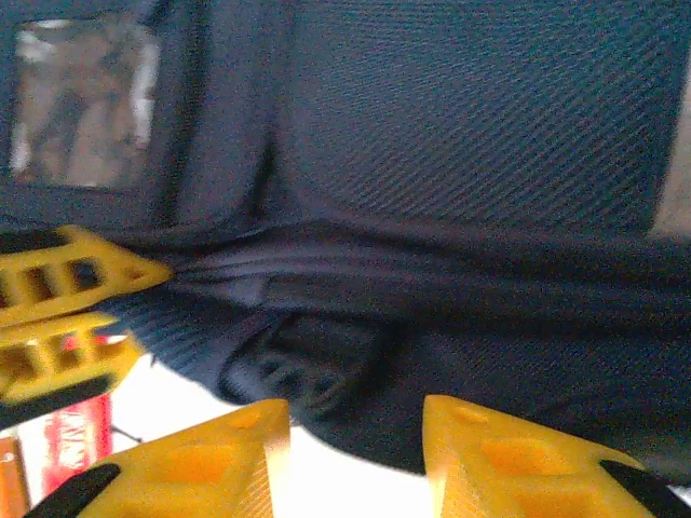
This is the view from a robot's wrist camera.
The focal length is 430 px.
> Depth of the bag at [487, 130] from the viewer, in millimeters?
About 102 mm from the camera.
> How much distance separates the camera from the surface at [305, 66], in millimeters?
It's about 132 mm away.
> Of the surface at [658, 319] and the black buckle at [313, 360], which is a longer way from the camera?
The more distant is the black buckle at [313, 360].
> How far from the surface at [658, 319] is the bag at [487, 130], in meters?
0.056 m or so.
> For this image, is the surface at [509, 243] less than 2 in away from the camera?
nope
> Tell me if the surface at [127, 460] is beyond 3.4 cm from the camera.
yep
